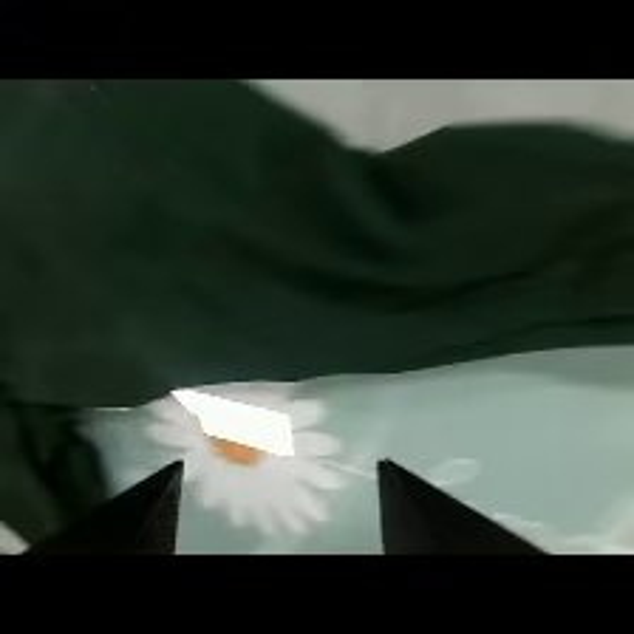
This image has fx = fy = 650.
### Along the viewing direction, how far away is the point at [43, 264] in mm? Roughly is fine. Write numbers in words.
three hundred sixty-nine millimetres

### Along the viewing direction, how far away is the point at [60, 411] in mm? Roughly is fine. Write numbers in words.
four hundred twenty millimetres

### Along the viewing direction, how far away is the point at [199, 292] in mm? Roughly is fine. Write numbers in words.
three hundred twenty-seven millimetres

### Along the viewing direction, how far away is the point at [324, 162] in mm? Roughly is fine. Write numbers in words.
two hundred sixty-nine millimetres

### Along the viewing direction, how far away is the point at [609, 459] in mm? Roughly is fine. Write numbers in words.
two hundred sixty-five millimetres

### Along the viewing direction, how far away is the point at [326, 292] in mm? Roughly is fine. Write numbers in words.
two hundred ninety-four millimetres

